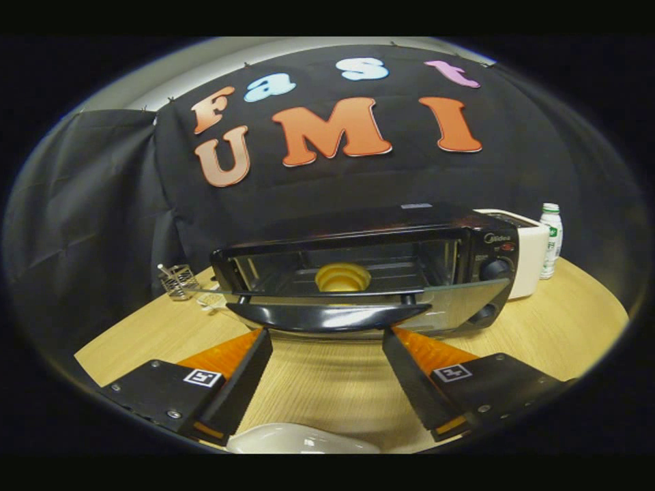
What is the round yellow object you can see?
It looks like a yellow bowl or dish.
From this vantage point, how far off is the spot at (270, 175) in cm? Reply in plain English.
It's 75.8 cm away.
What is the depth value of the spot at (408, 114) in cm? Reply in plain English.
That's 54.6 cm.
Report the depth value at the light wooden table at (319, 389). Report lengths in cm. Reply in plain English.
Estimated at 21.9 cm.
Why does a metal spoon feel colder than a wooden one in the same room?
Metal conducts heat away from your hand faster than wood does.
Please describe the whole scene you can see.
My two gripper fingers reach toward a black toaster oven on a light wooden table, with its door partly open and a yellow dish inside. A white appliance and a white bottle stand to the right of the oven, and a small metal rack sits to the left. Behind the table hangs a black curtain with colorful letters spelling "Fast UMI".
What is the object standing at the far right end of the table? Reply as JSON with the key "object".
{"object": "bottle"}
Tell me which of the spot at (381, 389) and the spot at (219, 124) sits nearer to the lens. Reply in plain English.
It looks like the spot at (381, 389) is nearer.
